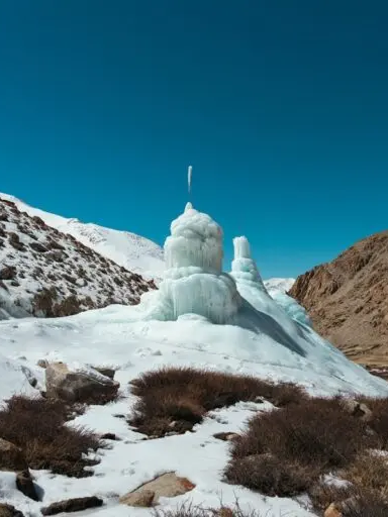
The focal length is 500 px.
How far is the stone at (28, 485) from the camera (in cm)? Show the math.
Endpoints: (20, 471), (37, 501)
Physical size ~ 29.2 cm
Size in pixels = sqrt((37 - 20)**2 + (501 - 471)**2) = 34 px
Distance from the camera = focal length * physical size / size in pixels = 500 * 29.2 / 34 = 429.4 cm
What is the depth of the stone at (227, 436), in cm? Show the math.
Endpoints: (212, 436), (239, 436)
Physical size ~ 35.7 cm
Size in pixels = 239 - 212 = 27 px
Distance from the camera = focal length * physical size / size in pixels = 500 * 35.7 / 27 = 661.1 cm
